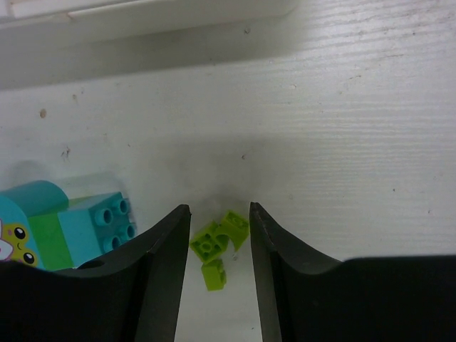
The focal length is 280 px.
**Question:** For the green brick at pixel (45, 226) to have a larger x coordinate than the small yellow-green lego cube at pixel (214, 274), which way must the x-axis increase across the image: left or right?
**Answer:** Left

**Question:** Sweeping the green brick at pixel (45, 226) farther from the small yellow-green lego cube at pixel (214, 274): fingers go on which side of the green brick at pixel (45, 226), right or left, in the camera view?
**Answer:** Right

